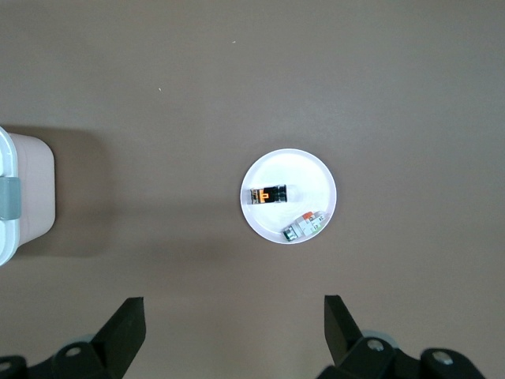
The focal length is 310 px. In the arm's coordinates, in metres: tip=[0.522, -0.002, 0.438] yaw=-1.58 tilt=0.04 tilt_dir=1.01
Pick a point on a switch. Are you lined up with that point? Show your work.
Switch: pixel (266, 196)
Spot straight below the gripper: (254, 202)
Gap right in the image ≈ 0.023 m
Gap up in the image ≈ 0.011 m
Image right, in the arm's axes = (cos(yaw), sin(yaw)) = (cos(-1.58), sin(-1.58)) = (-0.009, -1.000)
Image up, in the arm's axes = (-sin(yaw), cos(yaw)) = (1.000, -0.009)
Move = gap right × image right + gap up × image up = 0.023 × (-0.009, -1.000) + 0.011 × (1.000, -0.009) = (0.011, -0.023) m
Goal = tip + move = (0.522, -0.002) + (0.011, -0.023) = (0.533, -0.025) m
Length of the move = √(0.011² + (-0.023)²) = 0.025 m
Lined up (within 0.02 m)? 0.025 ≥ 0.02, so no
